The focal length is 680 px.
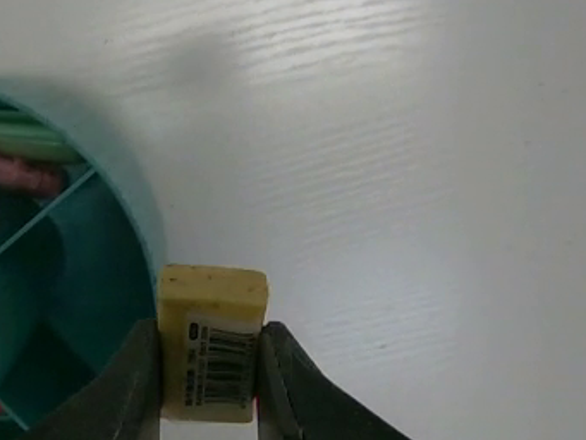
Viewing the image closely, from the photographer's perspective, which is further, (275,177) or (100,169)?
(275,177)

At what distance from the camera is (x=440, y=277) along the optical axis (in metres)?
0.316

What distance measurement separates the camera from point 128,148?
0.284m

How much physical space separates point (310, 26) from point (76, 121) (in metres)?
0.105

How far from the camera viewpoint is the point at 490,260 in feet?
1.041

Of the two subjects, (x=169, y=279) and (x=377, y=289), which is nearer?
(x=169, y=279)

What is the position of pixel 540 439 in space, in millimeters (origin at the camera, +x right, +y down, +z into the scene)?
(120, 107, 340)

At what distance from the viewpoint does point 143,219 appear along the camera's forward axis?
220 mm

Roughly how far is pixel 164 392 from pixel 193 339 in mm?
13

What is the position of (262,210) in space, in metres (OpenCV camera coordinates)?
(-0.014, -0.004, 0.298)

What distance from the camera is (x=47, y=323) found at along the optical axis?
26.5 cm

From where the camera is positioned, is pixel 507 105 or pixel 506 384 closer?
pixel 507 105

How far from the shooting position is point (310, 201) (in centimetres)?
30.0

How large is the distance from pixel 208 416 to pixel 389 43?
196 millimetres

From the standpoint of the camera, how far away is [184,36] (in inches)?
10.95

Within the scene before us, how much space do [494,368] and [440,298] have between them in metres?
0.046

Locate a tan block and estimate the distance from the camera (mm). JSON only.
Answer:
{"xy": [212, 301], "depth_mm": 129}

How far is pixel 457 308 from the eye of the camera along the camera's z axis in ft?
1.050
